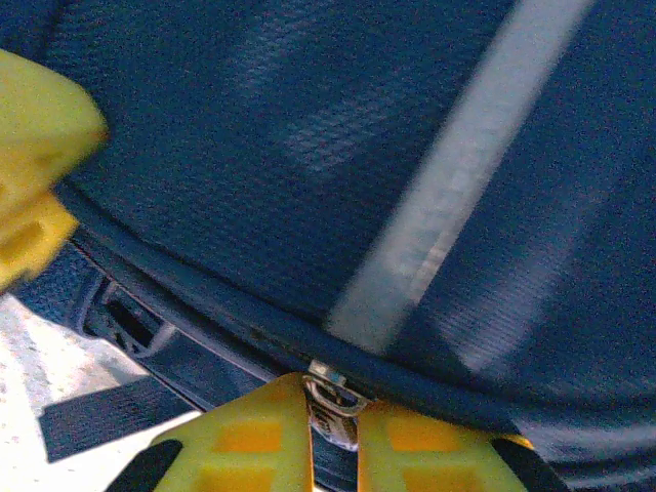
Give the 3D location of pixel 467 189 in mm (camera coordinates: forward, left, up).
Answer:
(69, -24, 11)

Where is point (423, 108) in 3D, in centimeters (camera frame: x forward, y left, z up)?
(7.0, -1.7, 2.5)

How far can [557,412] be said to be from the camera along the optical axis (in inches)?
2.56

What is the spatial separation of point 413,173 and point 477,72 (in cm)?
2.1

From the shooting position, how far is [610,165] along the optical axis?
71 millimetres

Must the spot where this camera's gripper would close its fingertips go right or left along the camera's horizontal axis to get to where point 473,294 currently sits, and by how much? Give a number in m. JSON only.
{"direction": "right", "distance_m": 0.024}

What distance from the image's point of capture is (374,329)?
0.07 m

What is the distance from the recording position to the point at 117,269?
9.3cm

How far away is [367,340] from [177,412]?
159 mm

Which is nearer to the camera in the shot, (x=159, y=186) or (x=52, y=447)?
(x=159, y=186)

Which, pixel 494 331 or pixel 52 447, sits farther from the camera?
pixel 52 447

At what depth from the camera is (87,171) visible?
82 millimetres

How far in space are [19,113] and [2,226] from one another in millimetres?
22

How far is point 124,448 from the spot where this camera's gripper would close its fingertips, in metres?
0.16

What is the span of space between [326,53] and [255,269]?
4.3 cm

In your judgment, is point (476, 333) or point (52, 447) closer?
point (476, 333)

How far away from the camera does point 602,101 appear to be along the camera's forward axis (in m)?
0.07

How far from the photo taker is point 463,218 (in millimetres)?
70

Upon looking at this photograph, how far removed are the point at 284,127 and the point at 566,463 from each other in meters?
0.09

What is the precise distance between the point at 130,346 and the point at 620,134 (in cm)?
16.0

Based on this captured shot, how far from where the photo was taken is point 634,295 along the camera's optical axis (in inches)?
2.82

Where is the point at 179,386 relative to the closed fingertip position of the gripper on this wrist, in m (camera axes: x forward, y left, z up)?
(0.052, 0.056, -0.015)

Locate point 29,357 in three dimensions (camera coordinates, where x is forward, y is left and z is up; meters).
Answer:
(0.220, 0.166, -0.059)

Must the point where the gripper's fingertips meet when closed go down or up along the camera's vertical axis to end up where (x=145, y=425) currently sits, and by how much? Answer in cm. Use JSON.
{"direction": "down", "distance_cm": 5.2}

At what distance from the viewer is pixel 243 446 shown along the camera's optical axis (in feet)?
0.23
